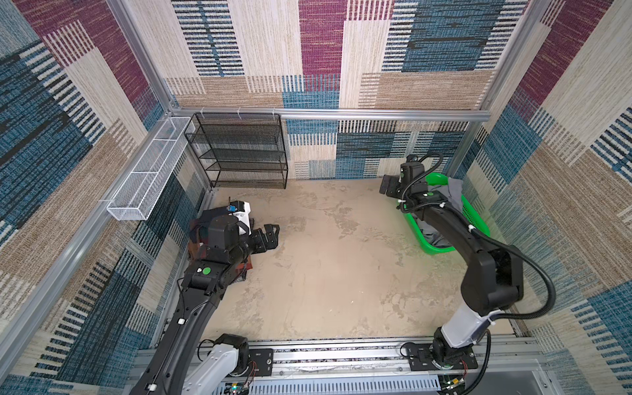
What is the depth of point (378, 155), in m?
1.176
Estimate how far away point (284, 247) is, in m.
1.003
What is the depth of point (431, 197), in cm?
65.6
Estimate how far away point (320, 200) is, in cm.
116.3
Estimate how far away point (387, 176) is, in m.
0.834
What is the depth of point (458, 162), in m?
1.173
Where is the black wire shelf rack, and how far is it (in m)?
(256, 158), 1.168 m
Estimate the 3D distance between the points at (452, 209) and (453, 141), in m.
0.671
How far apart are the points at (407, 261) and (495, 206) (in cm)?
39.1
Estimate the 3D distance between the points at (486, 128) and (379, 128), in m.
0.412
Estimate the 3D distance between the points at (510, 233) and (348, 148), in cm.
69.6
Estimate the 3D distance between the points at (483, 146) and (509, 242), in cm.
38.9
